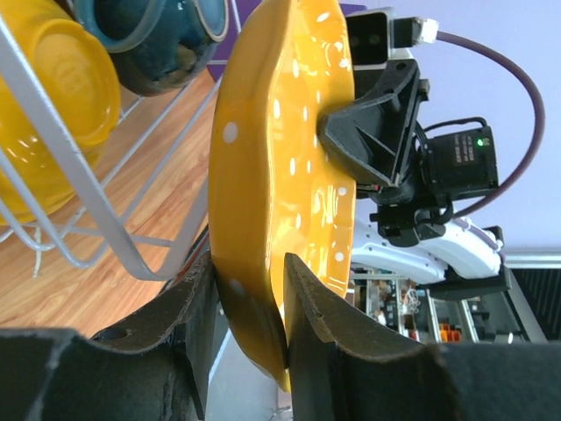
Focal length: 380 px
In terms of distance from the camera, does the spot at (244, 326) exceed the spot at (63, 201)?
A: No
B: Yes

A

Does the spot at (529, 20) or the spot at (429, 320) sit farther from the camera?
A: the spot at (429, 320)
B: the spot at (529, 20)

A

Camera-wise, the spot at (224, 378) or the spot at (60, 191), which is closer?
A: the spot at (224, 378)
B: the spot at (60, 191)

B

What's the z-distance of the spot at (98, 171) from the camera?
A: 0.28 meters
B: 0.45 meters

A

